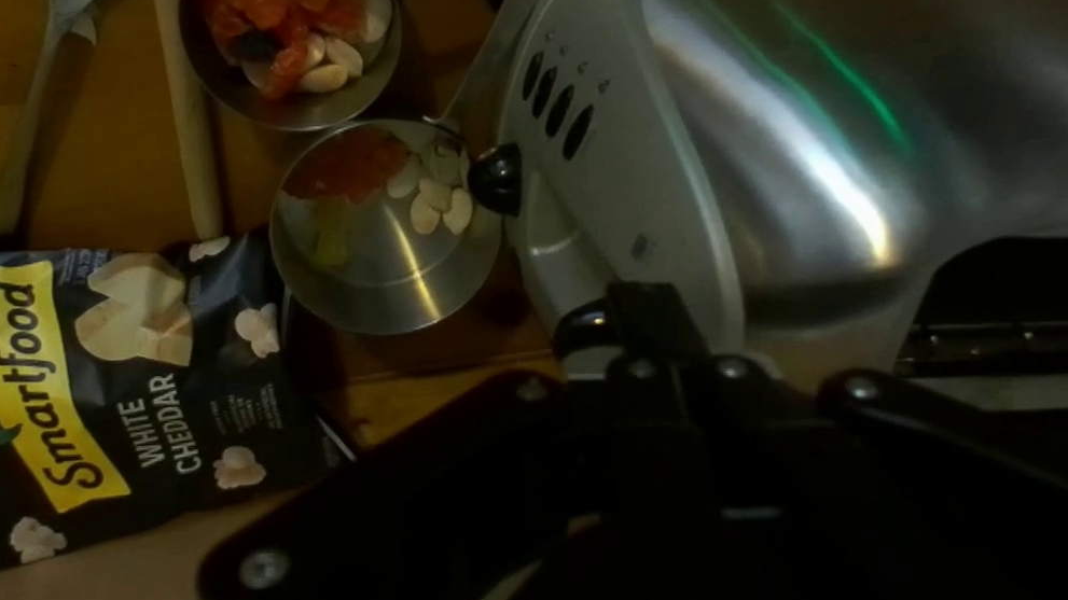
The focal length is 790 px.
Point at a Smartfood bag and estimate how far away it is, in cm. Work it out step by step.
Location: (84, 407)
Edges: (41, 253), (113, 537)
Span in pixels = √((113 − 41)² + (537 − 253)²) = 293 px
True span ≈ 11.2 cm
Depth = focal length × true span ÷ span in pixels = 790 × 11.2 ÷ 293 = 30.2 cm
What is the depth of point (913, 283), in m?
0.165
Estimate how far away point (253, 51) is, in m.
0.268
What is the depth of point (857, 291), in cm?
16.7
